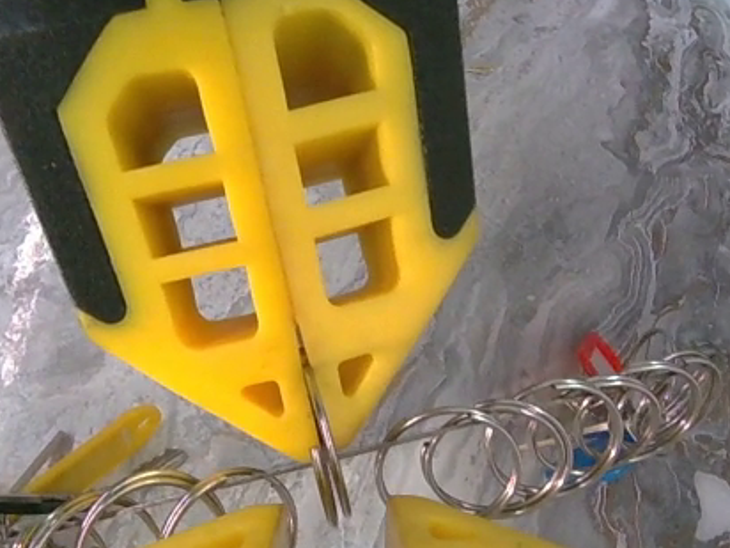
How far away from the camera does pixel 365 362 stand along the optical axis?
9.2 centimetres

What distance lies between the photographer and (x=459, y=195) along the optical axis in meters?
0.09

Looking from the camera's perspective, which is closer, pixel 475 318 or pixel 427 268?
pixel 427 268

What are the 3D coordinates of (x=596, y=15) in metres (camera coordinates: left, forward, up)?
(-0.097, 0.295, 0.109)

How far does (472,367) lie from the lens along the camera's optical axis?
0.23 meters

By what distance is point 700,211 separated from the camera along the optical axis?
0.882 ft

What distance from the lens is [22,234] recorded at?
0.22 metres

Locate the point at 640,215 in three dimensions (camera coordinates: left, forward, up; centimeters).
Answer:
(-10.3, 26.4, 2.2)

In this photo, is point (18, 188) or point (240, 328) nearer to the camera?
point (240, 328)

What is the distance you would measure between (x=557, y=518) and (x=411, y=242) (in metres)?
0.17

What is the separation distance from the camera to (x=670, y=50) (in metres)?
0.29

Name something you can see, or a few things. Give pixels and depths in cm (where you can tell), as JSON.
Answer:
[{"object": "keys", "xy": [103, 442], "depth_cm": 20.3}, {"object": "keyring", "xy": [383, 454]}]

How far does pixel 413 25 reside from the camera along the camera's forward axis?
7.7 cm

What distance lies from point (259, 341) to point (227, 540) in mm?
24

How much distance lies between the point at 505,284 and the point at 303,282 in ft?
0.56

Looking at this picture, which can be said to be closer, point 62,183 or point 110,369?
point 62,183

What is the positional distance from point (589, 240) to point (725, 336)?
5.9cm

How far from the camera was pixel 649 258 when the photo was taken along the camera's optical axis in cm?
25.8
